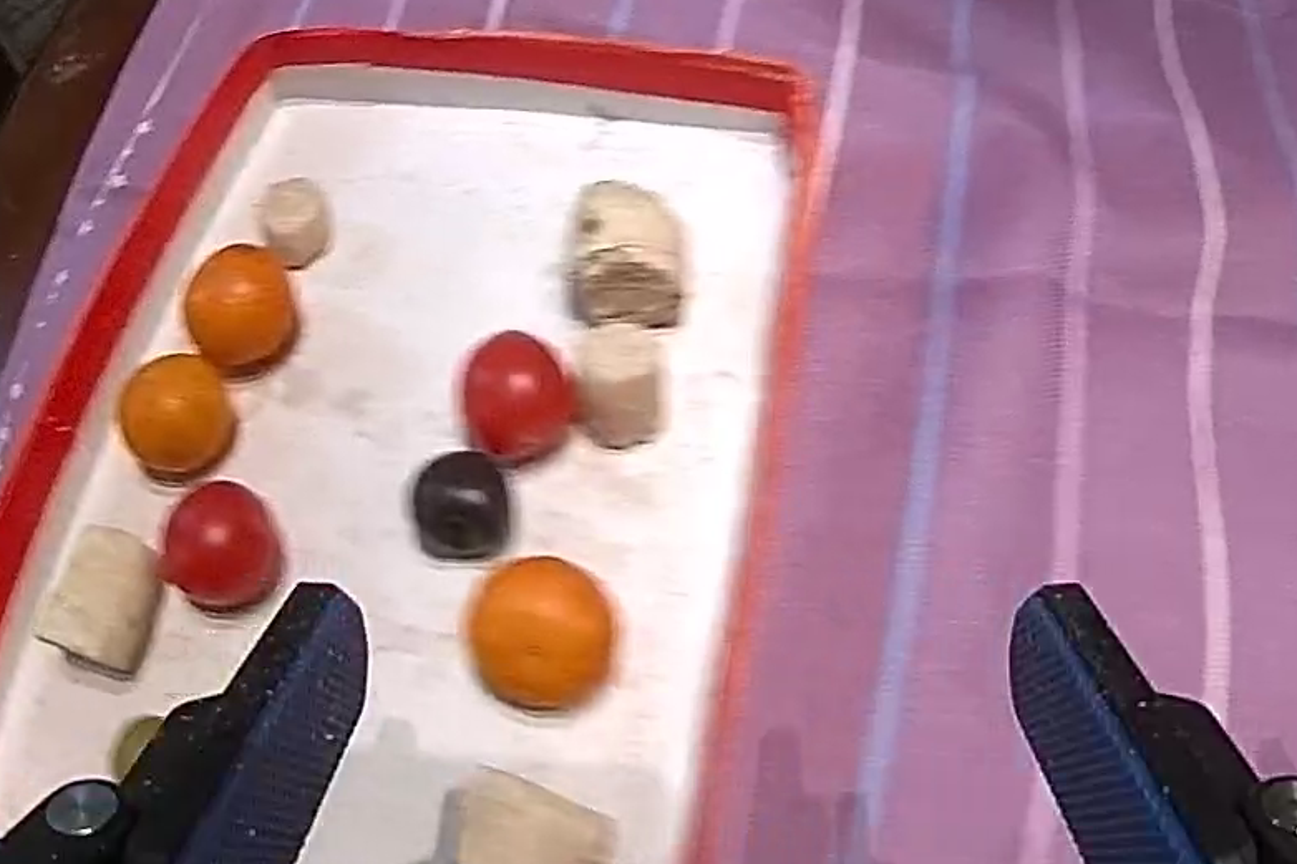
Please tell me whether the red-rimmed white tray near (450, 155) or the orange fruit near (543, 617) is farther from the camera.
a: the red-rimmed white tray
b: the orange fruit
a
Is the breadth of the orange fruit near (543, 617) smaller than 1cm?
a: No
b: Yes
a
